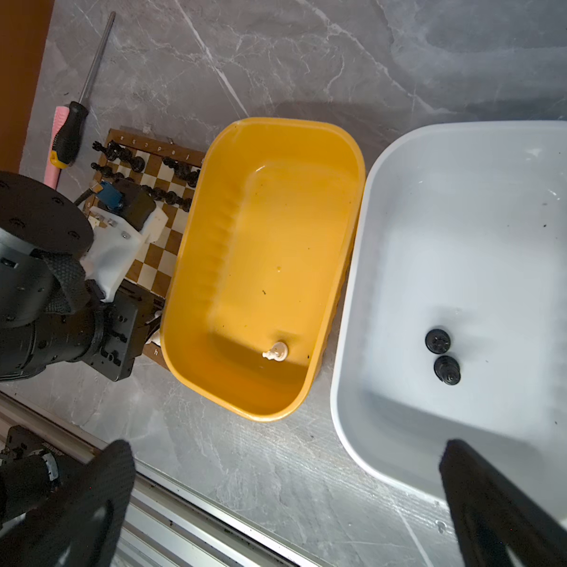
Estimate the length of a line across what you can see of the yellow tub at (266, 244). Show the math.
Physical size ≈ 24.5 cm
Edge pixels: (224, 406), (300, 120)
Size in pixels = sqrt((300 - 224)^2 + (406 - 120)^2) = 296 px
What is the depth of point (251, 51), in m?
0.393
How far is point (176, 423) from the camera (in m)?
0.376
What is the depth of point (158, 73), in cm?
45.5
